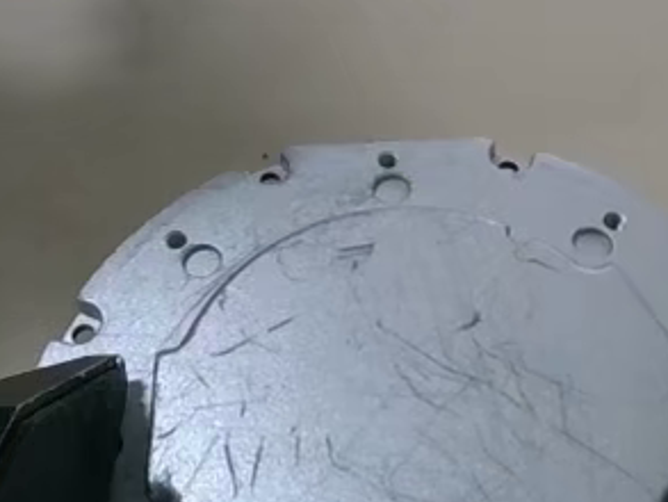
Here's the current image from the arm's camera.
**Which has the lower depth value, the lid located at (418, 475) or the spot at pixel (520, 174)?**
Looks like the lid located at (418, 475).

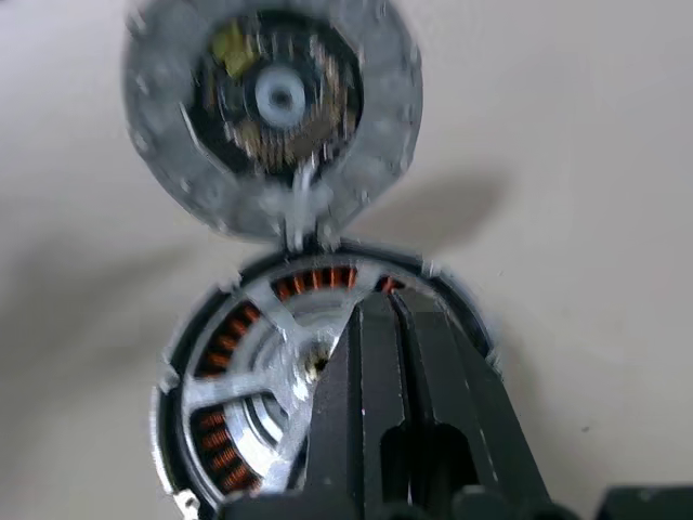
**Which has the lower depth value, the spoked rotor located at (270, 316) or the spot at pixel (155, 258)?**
Looks like the spoked rotor located at (270, 316).

